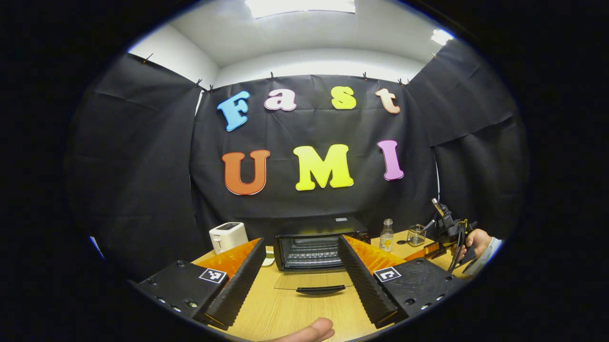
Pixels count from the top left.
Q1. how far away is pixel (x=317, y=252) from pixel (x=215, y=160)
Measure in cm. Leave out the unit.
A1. 82.3

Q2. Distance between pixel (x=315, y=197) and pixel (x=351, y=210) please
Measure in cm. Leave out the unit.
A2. 21.7

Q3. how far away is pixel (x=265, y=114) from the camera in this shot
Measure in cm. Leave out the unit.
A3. 90.1

